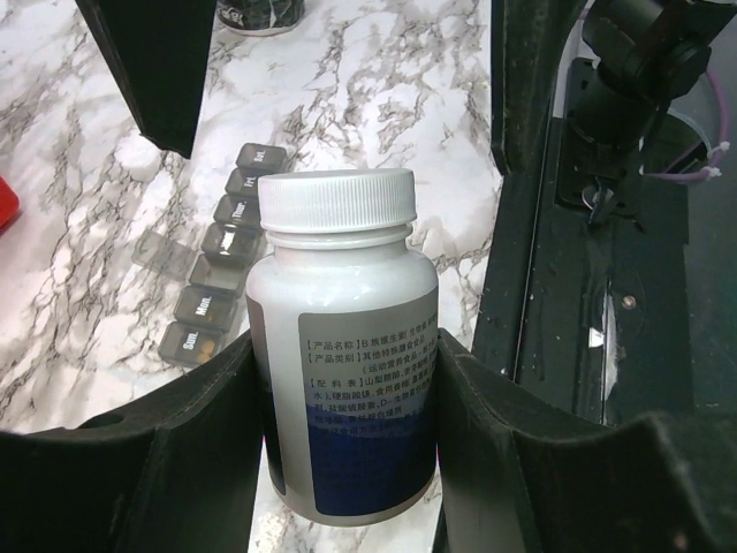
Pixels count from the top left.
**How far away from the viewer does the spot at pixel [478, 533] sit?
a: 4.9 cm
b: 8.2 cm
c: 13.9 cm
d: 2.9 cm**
b

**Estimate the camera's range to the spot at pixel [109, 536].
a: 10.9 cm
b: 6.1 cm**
b

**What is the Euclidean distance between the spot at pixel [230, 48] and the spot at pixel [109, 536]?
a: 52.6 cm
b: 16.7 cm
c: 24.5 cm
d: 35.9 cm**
a

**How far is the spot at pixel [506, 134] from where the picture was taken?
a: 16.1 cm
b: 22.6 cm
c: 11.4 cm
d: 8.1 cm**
d

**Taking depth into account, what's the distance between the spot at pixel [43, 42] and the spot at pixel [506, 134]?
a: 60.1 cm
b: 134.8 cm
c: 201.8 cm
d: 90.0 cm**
a

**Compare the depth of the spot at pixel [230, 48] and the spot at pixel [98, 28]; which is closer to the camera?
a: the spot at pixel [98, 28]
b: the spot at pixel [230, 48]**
a

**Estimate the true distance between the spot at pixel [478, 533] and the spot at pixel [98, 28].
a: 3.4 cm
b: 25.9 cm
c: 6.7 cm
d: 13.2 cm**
d

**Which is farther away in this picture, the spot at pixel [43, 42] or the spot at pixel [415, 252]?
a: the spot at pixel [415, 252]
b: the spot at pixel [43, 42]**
b

